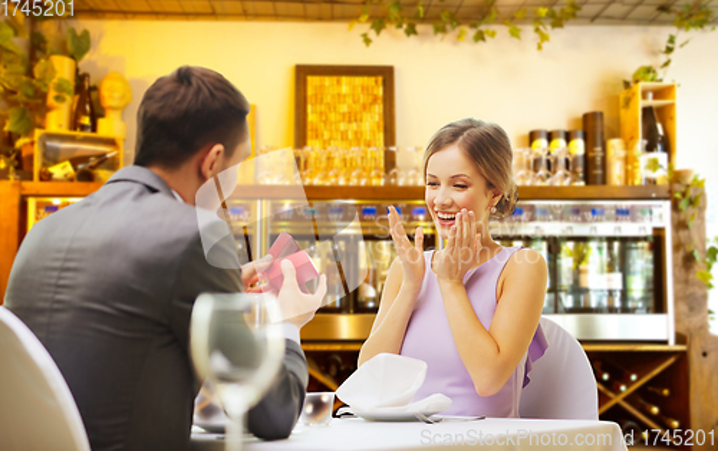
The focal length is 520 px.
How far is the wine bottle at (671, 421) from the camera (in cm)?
289.6
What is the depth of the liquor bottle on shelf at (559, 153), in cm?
333.6
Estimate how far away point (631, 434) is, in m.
3.039
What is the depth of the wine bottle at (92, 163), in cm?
302.0
